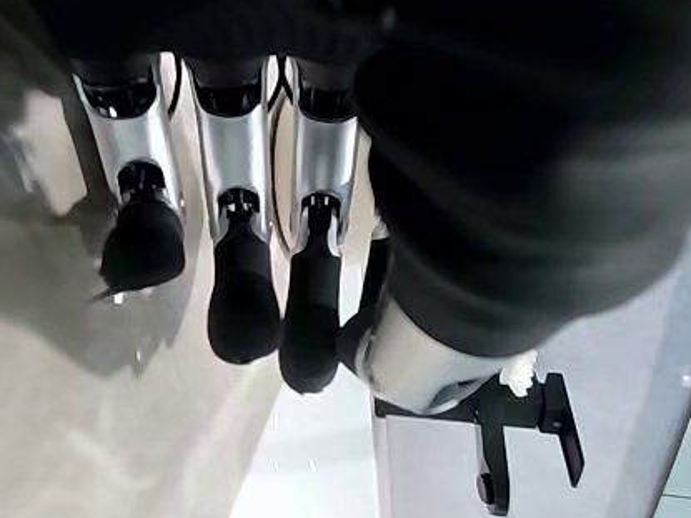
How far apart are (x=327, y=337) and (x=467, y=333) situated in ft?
0.217

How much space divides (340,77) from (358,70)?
0.047 m

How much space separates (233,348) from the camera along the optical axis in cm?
13.2

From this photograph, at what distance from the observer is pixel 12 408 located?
9.6cm

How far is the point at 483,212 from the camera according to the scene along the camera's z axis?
6.1 cm

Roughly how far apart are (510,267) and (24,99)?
94mm

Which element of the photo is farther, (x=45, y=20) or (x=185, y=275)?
(x=185, y=275)

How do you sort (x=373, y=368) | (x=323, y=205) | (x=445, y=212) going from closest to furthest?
(x=445, y=212)
(x=373, y=368)
(x=323, y=205)

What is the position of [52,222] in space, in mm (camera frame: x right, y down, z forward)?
(-62, -8, 106)

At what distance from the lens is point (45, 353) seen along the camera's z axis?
0.104 meters

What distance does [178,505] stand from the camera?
6.33 inches

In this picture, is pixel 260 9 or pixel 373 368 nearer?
pixel 260 9

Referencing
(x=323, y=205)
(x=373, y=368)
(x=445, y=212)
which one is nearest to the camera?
(x=445, y=212)

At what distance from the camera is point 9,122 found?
9.5 cm

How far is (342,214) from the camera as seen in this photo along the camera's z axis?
15.0cm

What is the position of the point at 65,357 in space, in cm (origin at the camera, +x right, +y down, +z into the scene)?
(-6.2, 2.2, 10.9)

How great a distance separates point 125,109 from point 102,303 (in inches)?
1.81

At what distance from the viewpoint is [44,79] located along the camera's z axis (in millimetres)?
103

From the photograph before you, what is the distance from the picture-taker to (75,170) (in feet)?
0.374

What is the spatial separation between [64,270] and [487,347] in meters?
0.088

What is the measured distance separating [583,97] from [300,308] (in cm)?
10.1

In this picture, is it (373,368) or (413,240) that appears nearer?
(413,240)

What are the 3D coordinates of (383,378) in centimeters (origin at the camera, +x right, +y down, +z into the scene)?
(0.7, 2.4, 10.4)
